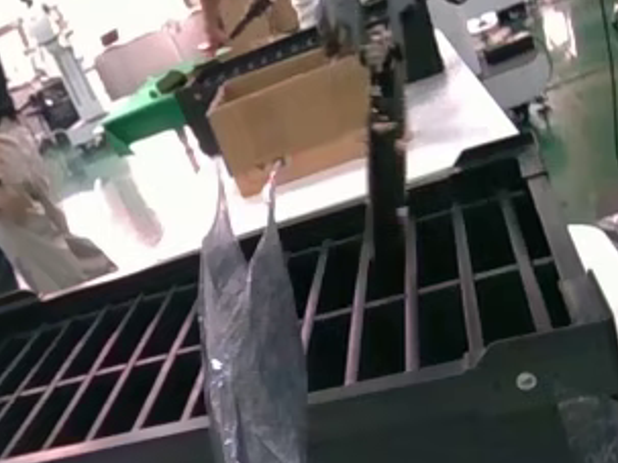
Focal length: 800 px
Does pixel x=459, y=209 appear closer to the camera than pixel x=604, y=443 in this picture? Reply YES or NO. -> NO
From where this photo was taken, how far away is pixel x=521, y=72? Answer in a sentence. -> From where the picture was taken, pixel x=521, y=72 is about 3.44 meters away.
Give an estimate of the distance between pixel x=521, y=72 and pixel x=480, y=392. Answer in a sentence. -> In the real scene, pixel x=521, y=72 and pixel x=480, y=392 are separated by 3.18 meters, point to point.
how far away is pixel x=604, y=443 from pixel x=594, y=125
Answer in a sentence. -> The direct distance between pixel x=594, y=125 and pixel x=604, y=443 works out to 3.05 meters.
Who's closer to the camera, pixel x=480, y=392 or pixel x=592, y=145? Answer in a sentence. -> Of pixel x=480, y=392 and pixel x=592, y=145, the shallower in depth is pixel x=480, y=392.
